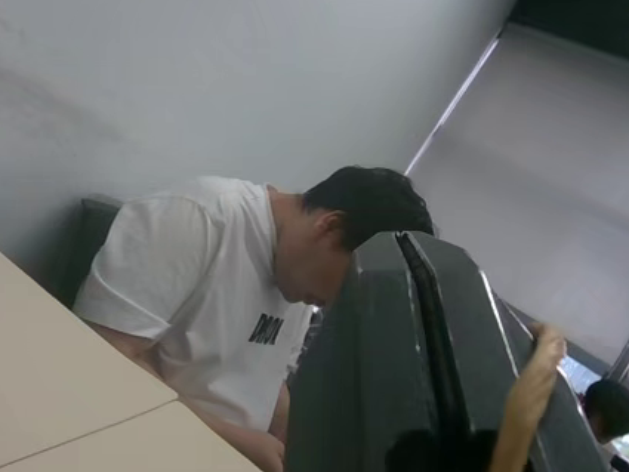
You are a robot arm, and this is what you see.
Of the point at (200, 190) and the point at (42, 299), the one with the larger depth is the point at (200, 190).
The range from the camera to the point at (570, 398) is 65mm.
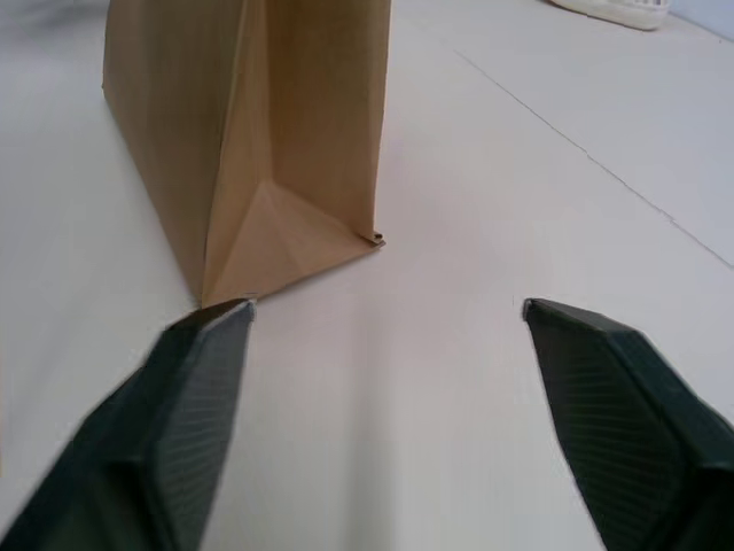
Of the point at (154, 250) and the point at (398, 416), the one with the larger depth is the point at (154, 250).
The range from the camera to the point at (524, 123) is 369mm.
